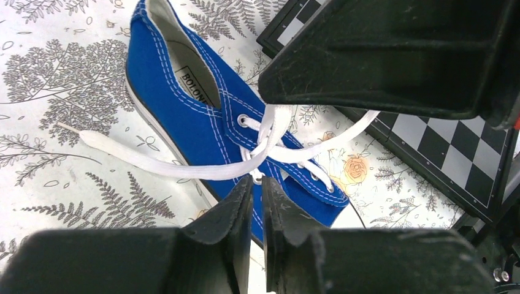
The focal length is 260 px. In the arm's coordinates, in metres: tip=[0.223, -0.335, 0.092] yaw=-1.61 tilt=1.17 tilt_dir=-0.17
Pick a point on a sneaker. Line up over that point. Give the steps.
Sneaker: at (222, 131)
Where the gripper would land: (229, 196)
Offset right in the image ≈ -0.017 m
Offset up in the image ≈ 0.036 m
Image right, in the arm's axes = (cos(yaw), sin(yaw)) = (cos(-1.61), sin(-1.61)) = (-0.039, -0.999)
Image up, in the arm's axes = (-sin(yaw), cos(yaw)) = (0.999, -0.039)
Move = offset right × image right + offset up × image up = -0.017 × (-0.039, -0.999) + 0.036 × (0.999, -0.039) = (0.037, 0.016) m
Target = tip + move = (0.223, -0.335) + (0.037, 0.016) = (0.260, -0.319) m
Length of the move = √(0.037² + 0.016²) = 0.040 m
Lined up to begin with (within 0.02 m)? 0.040 ≥ 0.02, so no
